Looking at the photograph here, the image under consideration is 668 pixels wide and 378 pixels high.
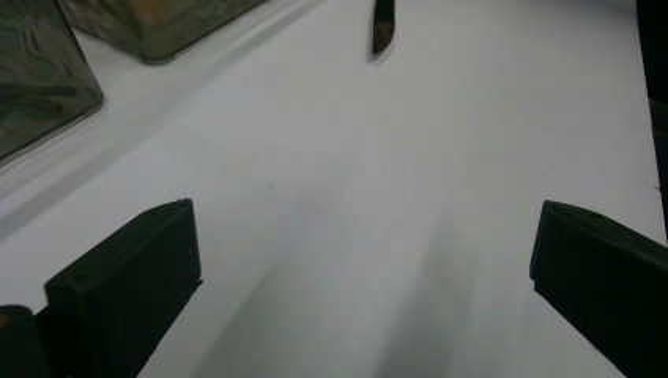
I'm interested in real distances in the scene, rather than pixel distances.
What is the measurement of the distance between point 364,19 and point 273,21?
66 millimetres

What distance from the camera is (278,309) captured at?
114 millimetres

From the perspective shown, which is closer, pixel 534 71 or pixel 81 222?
pixel 81 222

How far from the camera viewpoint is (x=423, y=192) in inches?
6.00

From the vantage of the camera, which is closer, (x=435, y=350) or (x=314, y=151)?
(x=435, y=350)

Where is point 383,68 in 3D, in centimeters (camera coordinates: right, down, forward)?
(3.1, -7.3, 20.9)

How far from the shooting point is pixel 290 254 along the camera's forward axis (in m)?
0.13

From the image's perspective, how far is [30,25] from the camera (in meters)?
0.12

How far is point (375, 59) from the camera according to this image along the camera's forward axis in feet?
0.70

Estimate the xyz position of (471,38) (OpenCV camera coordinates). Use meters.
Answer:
(0.101, -0.108, 0.246)

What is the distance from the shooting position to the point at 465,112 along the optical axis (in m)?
0.19

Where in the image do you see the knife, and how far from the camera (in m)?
(382, 27), 0.231 m

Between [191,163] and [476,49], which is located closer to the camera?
[191,163]

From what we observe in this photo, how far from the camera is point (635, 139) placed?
195mm

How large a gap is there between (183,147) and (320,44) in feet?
0.38

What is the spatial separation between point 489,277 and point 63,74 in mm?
192

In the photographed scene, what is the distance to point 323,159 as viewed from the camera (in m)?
0.16

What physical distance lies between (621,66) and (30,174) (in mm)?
358
